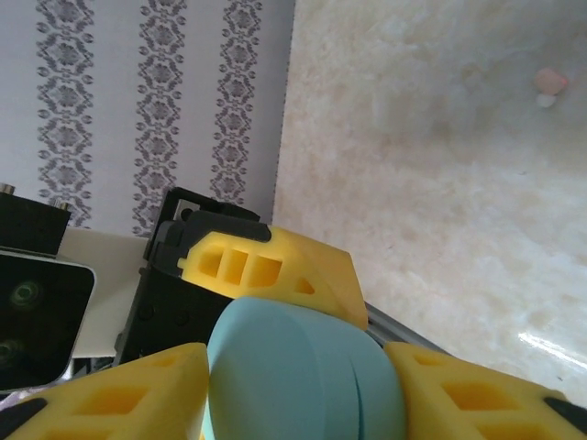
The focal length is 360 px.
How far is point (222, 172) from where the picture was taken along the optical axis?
2.256 ft

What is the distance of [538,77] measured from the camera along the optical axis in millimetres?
267

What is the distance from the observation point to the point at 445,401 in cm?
6.2

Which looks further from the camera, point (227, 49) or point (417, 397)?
point (227, 49)

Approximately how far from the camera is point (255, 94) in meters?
0.69

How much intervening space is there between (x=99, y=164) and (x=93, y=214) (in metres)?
0.09

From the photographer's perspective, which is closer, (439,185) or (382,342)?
(439,185)

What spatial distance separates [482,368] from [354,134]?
428mm

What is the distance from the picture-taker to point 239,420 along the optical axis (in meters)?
0.08

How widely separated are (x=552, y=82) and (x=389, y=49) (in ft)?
0.67

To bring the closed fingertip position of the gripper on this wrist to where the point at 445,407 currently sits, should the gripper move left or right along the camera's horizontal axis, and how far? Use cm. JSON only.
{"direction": "right", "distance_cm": 2.5}

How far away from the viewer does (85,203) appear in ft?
1.93

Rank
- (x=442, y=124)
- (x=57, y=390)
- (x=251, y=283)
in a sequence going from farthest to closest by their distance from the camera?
(x=442, y=124)
(x=251, y=283)
(x=57, y=390)

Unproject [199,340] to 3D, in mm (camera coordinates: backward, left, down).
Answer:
(-153, 40, 50)

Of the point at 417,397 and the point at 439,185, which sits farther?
the point at 439,185

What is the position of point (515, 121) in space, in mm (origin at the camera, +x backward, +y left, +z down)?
(-292, -182, -84)

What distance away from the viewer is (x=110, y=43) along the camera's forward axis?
55.8cm

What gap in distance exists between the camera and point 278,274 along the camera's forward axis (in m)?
0.11

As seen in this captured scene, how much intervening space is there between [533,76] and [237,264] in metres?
0.29

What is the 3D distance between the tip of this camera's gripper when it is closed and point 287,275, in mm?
24

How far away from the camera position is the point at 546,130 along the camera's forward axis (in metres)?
0.27

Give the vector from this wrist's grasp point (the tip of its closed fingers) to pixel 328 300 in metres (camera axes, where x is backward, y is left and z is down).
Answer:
(-0.007, -0.009, -0.014)

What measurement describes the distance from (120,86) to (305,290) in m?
0.60

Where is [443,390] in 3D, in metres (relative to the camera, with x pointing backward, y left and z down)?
(-0.066, -0.028, 0.031)

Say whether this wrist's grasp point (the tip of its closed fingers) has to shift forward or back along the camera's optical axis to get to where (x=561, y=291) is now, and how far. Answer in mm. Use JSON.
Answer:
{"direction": "forward", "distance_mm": 169}

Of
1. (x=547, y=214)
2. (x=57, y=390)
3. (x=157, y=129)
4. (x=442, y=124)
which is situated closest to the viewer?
(x=57, y=390)

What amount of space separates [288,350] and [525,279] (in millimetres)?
277
